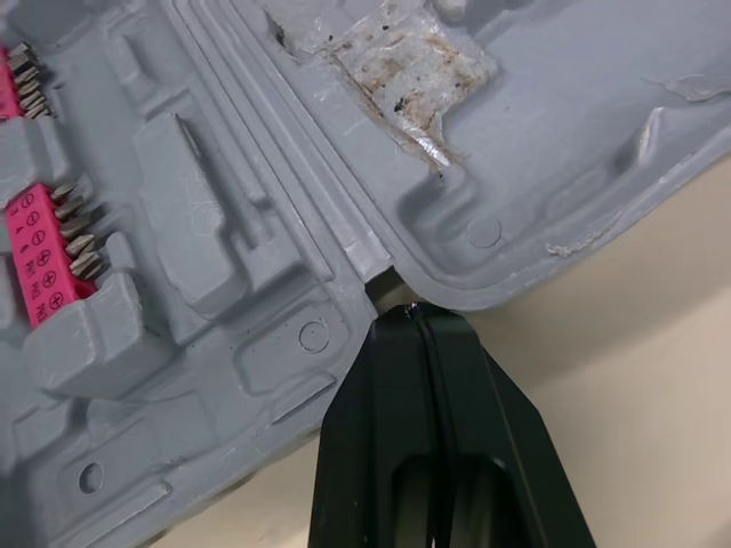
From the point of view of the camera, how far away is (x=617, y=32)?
117mm

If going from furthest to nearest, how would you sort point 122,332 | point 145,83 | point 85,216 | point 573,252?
point 145,83 > point 85,216 > point 122,332 > point 573,252

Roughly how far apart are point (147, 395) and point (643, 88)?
15.3 centimetres

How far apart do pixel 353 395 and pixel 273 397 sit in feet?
0.154

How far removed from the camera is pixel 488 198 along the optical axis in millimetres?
112

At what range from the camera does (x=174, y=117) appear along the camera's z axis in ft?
0.442

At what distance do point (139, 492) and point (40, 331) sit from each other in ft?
0.181

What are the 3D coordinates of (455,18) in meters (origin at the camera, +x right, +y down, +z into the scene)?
(0.026, -0.076, 0.131)

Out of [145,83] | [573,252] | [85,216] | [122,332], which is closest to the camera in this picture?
[573,252]

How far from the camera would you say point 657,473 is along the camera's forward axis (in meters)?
0.094

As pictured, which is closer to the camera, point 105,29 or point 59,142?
point 59,142

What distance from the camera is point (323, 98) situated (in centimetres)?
11.8

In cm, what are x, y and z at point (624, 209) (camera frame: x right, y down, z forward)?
(4.8, -1.2, 8.2)

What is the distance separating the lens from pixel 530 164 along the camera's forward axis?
11.2cm

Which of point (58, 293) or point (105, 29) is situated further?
point (105, 29)

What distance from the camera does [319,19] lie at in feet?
0.481

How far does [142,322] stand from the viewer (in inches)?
4.43

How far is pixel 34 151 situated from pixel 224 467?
0.124m

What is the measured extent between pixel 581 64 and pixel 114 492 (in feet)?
0.545

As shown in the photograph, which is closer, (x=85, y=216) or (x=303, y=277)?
(x=303, y=277)

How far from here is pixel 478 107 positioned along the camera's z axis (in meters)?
0.121

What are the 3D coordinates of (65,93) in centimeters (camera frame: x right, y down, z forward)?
(-11.5, -6.9, 16.9)
